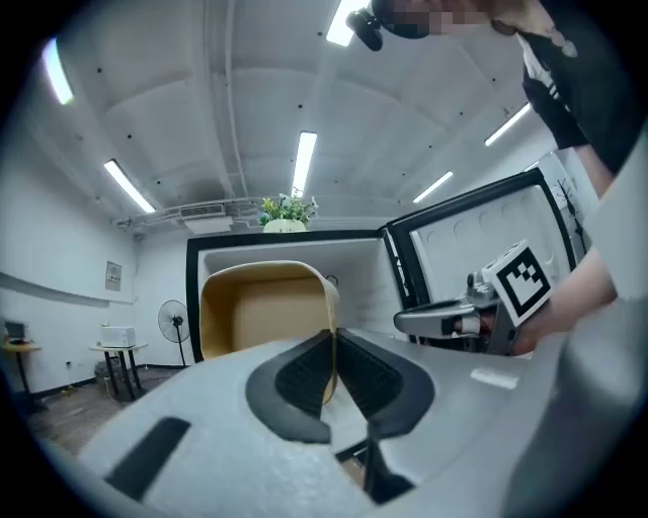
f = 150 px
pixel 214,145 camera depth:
1.56 m
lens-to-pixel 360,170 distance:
3.32 m
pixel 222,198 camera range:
2.78 m
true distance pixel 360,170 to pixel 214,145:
3.01 m
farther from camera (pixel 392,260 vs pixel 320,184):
pixel 320,184
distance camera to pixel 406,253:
0.30 m
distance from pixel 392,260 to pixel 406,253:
0.04 m
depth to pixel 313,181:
3.37 m
